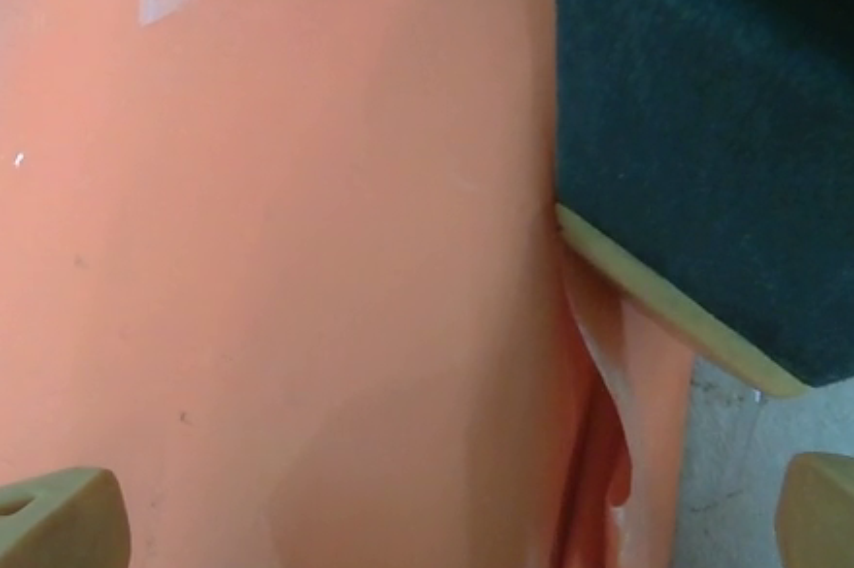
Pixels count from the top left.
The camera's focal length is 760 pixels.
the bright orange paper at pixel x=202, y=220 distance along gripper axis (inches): 1.8
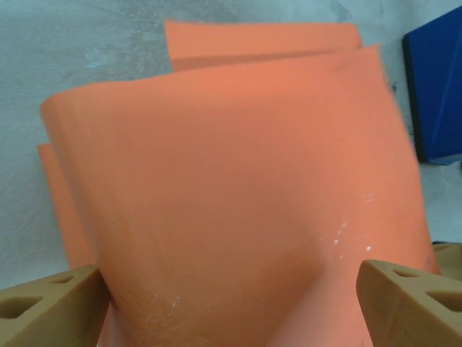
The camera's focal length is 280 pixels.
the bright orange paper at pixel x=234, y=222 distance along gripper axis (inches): 0.6
